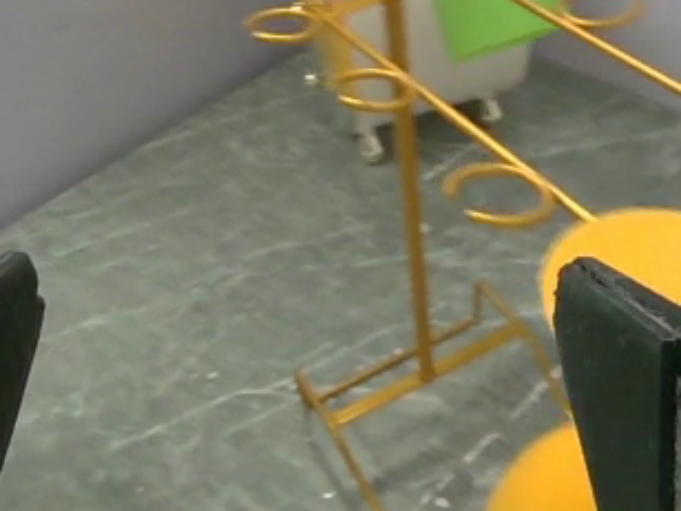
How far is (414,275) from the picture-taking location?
0.528 m

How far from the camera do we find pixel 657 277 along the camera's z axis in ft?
0.763

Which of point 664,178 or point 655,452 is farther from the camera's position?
point 664,178

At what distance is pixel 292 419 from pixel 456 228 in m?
0.225

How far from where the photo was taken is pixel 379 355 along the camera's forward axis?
2.207ft

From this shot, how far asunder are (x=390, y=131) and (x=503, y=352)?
0.291 meters

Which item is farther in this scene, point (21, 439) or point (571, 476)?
point (21, 439)

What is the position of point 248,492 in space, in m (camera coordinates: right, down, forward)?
(-0.062, 0.159, 0.607)

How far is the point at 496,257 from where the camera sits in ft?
2.376

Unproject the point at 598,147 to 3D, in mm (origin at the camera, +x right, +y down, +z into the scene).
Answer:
(239, -101, 802)

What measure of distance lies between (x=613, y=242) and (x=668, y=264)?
0.015 meters

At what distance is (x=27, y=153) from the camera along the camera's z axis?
0.873m

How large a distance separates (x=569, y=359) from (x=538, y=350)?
0.505 metres

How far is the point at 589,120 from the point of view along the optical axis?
2.729 ft

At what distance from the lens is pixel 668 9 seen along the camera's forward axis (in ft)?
2.516

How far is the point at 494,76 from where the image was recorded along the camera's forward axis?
0.785m

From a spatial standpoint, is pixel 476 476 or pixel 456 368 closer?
pixel 476 476
